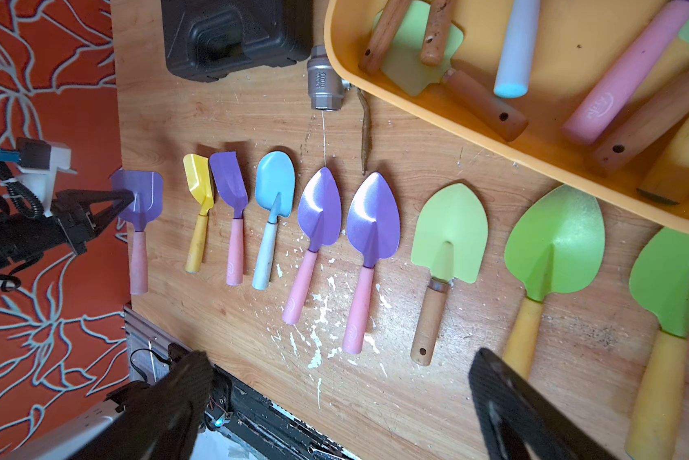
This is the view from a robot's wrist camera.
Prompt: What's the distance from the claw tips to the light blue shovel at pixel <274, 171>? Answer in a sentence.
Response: The light blue shovel at pixel <274, 171> is located 34.2 cm from the end effector's fingertips.

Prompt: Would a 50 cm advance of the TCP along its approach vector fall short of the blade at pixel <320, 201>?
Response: no

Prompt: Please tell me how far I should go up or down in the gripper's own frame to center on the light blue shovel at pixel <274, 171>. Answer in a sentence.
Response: The gripper's vertical error to the light blue shovel at pixel <274, 171>, expressed in its own frame, is 4.7 cm down.

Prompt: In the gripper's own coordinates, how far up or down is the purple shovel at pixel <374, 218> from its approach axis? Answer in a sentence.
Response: The up/down move of the end effector in its own frame that lines it up with the purple shovel at pixel <374, 218> is 7.4 cm down.

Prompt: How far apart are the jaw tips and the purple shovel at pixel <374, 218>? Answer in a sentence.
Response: The purple shovel at pixel <374, 218> lies roughly 25.1 cm from the fingertips.

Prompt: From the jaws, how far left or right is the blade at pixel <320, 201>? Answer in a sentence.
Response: With respect to the gripper tips, the lateral displacement of the blade at pixel <320, 201> is 3.0 cm left.

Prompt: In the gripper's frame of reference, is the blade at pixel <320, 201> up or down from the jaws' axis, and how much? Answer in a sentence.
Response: The up/down move of the end effector in its own frame that lines it up with the blade at pixel <320, 201> is 6.9 cm down.

